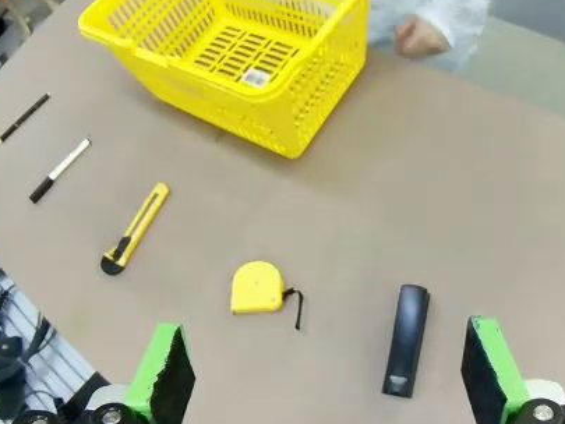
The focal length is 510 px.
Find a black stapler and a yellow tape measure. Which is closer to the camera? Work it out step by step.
Black stapler: at (405, 341), depth ≈ 50.2 cm
Yellow tape measure: at (258, 289), depth ≈ 58.1 cm
Compare the depths: 50.2 < 58.1
Closer: black stapler
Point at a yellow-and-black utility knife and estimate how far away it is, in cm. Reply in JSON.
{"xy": [136, 229], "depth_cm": 64.4}
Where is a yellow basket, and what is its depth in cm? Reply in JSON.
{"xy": [236, 25], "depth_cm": 76.7}
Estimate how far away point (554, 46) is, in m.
1.747
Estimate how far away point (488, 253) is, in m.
0.555
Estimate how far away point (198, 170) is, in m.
0.686
